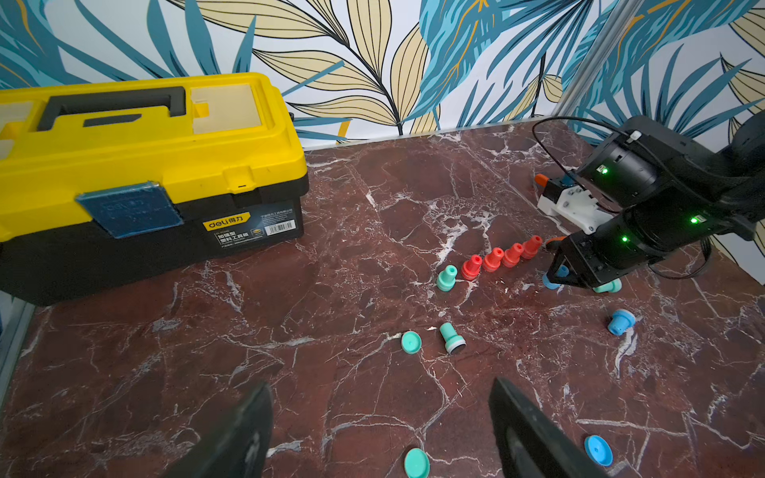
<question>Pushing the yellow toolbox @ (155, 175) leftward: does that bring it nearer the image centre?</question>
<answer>No</answer>
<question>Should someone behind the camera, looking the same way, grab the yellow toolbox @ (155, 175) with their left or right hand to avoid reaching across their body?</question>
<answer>Left</answer>
